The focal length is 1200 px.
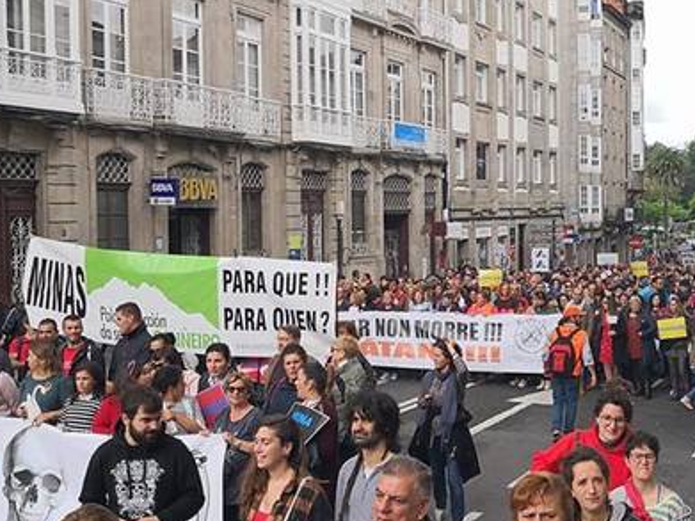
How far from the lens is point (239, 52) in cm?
3124

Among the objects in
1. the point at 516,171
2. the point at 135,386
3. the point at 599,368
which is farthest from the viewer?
the point at 516,171

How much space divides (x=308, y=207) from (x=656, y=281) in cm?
1117

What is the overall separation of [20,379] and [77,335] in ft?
8.46

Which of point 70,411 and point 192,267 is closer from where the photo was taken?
point 70,411

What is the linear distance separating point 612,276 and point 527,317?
9.51m

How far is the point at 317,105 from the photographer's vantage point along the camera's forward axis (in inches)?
1355

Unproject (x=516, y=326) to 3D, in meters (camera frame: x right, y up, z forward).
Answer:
(2.90, -1.14, 20.58)

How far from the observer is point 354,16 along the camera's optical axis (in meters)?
37.3

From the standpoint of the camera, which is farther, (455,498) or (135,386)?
(455,498)

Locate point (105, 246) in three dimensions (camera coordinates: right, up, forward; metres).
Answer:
(-5.08, 0.31, 26.02)

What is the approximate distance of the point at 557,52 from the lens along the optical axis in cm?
6064

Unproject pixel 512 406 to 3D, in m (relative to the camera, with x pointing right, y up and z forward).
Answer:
(2.50, -2.21, 18.14)

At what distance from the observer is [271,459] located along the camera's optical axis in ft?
19.6

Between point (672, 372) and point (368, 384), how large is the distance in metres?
11.1

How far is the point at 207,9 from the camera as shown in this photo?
29425 millimetres

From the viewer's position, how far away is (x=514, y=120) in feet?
175

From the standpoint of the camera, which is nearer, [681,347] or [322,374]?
[322,374]

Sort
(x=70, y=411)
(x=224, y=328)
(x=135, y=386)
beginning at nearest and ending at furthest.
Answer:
(x=135, y=386) → (x=70, y=411) → (x=224, y=328)

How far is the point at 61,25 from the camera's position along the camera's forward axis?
23930 mm

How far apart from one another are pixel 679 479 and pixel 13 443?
22.8 ft

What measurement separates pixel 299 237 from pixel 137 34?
7691 mm

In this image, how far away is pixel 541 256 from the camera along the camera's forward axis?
124 feet
